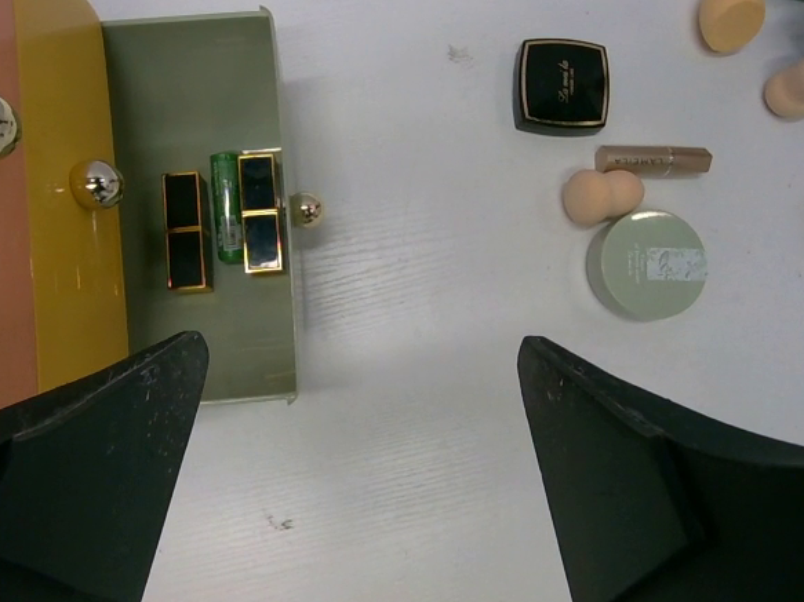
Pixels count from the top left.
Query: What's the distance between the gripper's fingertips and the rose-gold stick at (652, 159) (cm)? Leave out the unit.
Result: 32.3
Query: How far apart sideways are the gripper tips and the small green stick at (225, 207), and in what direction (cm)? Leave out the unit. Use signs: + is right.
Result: -9.2
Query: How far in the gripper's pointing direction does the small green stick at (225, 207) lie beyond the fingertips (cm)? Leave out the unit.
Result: 16.6
